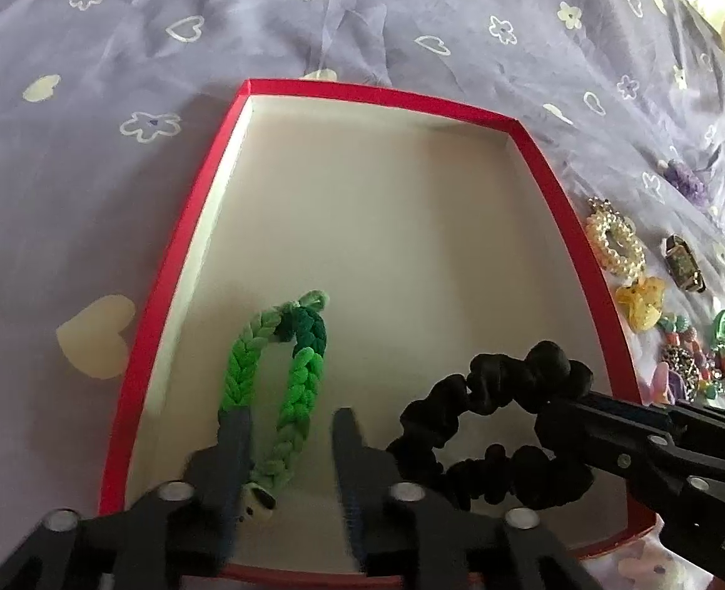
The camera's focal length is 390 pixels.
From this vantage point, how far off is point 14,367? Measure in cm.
11 centimetres
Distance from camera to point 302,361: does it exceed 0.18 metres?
No
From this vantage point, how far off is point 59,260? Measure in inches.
6 inches
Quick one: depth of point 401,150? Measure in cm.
25 centimetres
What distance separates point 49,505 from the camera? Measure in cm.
9 centimetres
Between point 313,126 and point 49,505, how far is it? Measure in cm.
26 centimetres
